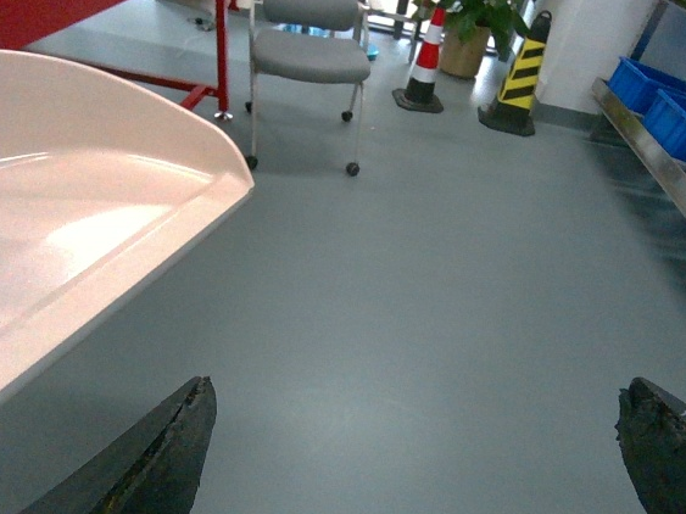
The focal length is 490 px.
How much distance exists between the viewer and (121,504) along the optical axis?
69 millimetres

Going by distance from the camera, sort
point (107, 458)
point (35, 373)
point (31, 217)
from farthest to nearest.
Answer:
point (31, 217) > point (35, 373) > point (107, 458)

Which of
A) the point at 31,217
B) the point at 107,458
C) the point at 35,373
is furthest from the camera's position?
the point at 31,217

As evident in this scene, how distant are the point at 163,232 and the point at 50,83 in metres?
0.115

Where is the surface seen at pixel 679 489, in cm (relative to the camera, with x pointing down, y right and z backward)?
(3.9, 5.6, -7.7)

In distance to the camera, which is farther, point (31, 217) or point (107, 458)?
point (31, 217)

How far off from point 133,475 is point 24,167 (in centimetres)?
28.0

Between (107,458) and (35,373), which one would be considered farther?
(35,373)

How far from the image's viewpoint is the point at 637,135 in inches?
88.77

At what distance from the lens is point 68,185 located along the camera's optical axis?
0.953 ft

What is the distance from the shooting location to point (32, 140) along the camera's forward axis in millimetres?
293

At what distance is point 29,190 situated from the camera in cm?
28.3

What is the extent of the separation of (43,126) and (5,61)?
0.036 metres

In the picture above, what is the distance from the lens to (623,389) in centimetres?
9.3

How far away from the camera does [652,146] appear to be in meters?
2.123

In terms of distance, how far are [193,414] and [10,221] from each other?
23.9cm

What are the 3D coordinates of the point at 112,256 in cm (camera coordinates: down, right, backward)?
(0.0, -11.3, -24.7)

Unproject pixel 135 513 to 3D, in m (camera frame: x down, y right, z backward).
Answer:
(0.038, -0.031, -0.073)

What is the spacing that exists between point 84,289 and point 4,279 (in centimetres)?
5.0

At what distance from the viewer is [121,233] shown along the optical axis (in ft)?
0.900

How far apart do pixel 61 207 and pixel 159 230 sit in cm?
6.6

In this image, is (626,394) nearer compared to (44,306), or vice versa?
(626,394)

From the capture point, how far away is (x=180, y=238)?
0.260m
